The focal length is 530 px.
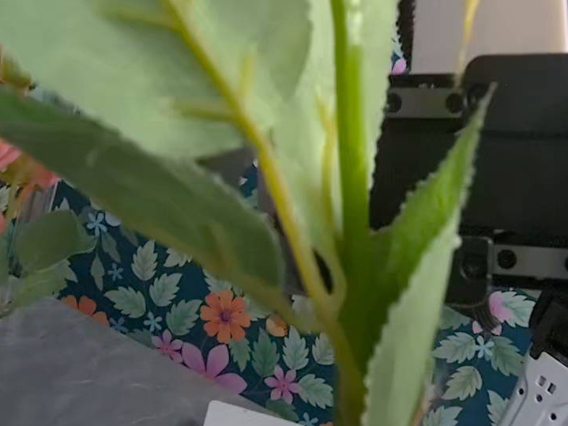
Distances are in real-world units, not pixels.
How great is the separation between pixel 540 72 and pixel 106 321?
0.99m

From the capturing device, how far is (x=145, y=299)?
992 millimetres

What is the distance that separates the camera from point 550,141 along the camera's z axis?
148mm

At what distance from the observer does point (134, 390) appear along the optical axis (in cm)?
83.3

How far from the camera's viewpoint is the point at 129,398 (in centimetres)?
81.1

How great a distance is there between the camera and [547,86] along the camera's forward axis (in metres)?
0.14

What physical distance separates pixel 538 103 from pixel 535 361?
1.306 feet

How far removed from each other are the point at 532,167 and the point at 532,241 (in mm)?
22

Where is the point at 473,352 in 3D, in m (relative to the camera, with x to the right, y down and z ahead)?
(0.307, 0.211, 0.822)

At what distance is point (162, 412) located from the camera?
0.80m

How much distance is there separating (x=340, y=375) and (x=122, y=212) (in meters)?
0.04

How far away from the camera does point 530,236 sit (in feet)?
0.52

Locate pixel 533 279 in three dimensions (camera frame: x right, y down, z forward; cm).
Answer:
(7.9, 2.0, 15.8)

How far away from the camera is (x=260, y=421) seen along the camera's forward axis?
752 millimetres

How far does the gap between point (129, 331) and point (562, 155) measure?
0.96 meters

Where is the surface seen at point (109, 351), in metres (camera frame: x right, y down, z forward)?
(-0.263, 0.200, 0.893)

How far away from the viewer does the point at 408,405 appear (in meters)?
0.08
